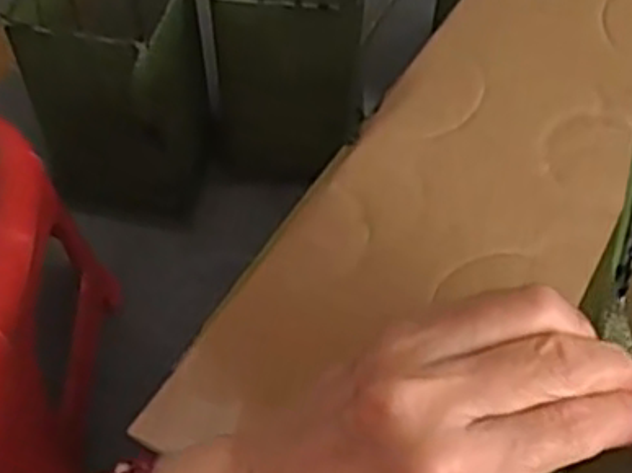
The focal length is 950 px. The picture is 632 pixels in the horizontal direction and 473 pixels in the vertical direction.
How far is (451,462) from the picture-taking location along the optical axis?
251 mm

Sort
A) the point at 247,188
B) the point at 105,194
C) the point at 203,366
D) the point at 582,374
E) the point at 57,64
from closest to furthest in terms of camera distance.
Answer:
1. the point at 582,374
2. the point at 203,366
3. the point at 57,64
4. the point at 105,194
5. the point at 247,188

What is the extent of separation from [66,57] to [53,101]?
0.183ft

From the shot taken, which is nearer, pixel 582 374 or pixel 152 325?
pixel 582 374

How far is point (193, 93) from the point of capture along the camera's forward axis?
3.375ft

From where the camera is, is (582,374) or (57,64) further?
(57,64)

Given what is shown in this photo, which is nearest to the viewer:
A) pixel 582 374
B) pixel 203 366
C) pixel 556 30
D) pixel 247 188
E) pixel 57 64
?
pixel 582 374

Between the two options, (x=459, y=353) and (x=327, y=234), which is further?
(x=327, y=234)

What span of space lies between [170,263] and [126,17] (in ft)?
0.864

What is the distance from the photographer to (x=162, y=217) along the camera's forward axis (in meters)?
1.048

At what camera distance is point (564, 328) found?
27.4 cm

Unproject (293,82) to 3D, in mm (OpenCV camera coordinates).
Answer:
(-23, -161, 1004)

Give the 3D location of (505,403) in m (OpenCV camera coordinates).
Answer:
(0.053, 0.047, 0.262)

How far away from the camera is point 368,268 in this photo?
2.029 feet

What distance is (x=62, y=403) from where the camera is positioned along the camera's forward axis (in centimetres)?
84.7

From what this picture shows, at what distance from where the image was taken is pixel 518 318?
27.1 centimetres

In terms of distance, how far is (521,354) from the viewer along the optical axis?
26.8cm

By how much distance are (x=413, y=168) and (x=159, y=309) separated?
47.7 cm

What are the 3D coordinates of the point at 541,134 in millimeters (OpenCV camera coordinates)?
(162, -73, 675)

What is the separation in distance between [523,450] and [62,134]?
2.589 feet

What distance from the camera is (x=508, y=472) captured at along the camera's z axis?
10.08 inches

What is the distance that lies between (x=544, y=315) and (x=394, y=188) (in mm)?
386
